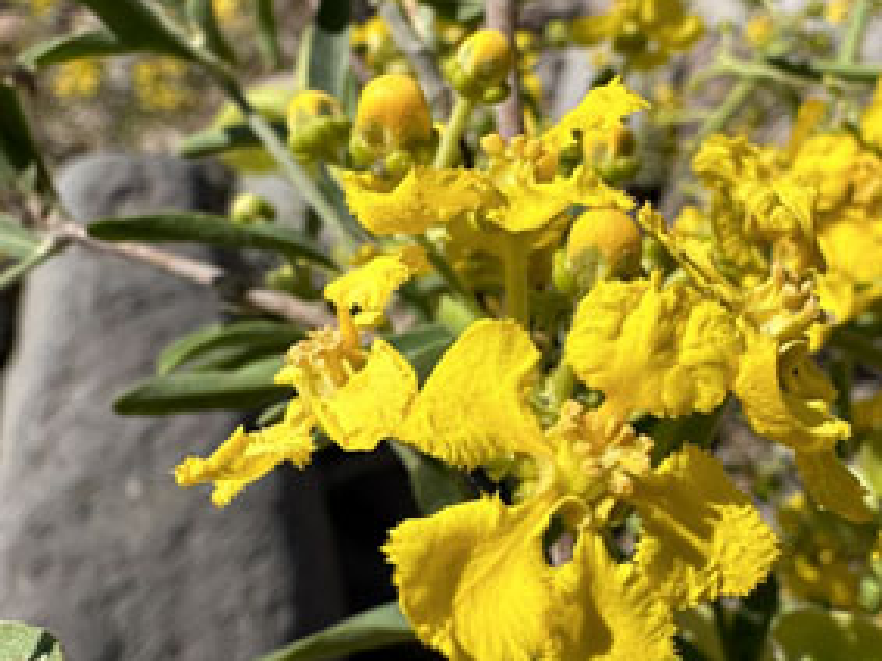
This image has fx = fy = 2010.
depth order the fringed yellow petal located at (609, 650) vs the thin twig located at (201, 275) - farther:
the thin twig
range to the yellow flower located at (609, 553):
14.6 cm
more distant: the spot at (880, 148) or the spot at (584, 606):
the spot at (880, 148)
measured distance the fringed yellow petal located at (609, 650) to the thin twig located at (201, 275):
8.4 cm
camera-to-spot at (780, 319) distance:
14.7 cm
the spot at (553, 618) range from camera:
14.1 cm
